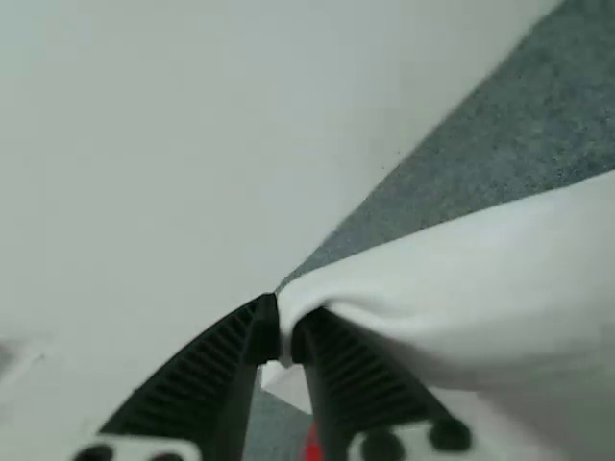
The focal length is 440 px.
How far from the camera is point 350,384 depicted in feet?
0.31

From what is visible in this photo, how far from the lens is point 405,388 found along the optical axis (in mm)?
89

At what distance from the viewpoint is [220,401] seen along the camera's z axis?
8.9 centimetres

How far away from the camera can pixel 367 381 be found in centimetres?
9.3

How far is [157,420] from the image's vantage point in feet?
0.27

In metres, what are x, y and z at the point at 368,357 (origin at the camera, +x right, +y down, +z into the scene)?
(0.016, 0.030, 0.100)

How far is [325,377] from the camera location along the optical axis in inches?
3.82

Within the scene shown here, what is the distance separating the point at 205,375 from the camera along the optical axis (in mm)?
96

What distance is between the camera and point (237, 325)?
11.6 cm

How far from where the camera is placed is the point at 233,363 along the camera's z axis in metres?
0.10

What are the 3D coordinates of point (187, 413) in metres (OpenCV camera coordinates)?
(-0.022, 0.036, 0.085)
